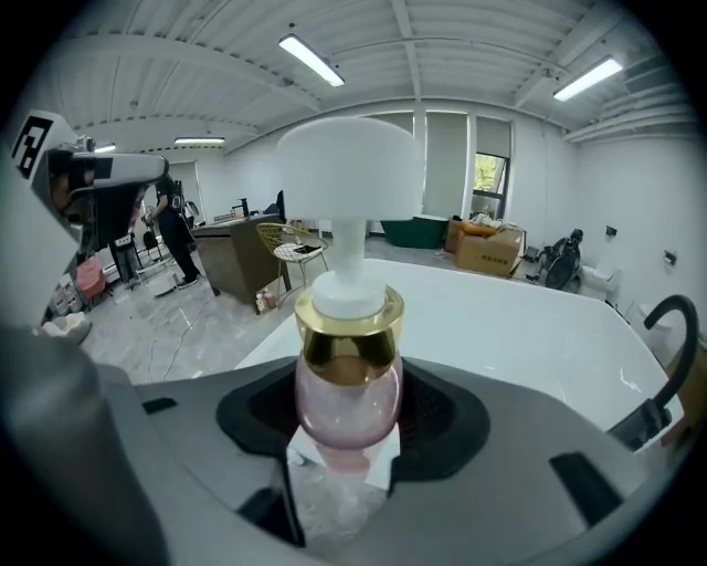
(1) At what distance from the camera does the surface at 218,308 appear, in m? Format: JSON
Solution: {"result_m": 1.34}
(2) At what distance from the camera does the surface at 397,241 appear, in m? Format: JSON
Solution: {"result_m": 2.77}
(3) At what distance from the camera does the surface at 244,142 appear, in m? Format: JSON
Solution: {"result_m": 3.36}
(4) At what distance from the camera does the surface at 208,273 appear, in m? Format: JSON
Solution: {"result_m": 1.35}
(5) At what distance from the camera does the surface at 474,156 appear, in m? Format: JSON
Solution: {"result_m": 2.07}
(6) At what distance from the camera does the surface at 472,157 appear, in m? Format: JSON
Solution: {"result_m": 2.10}
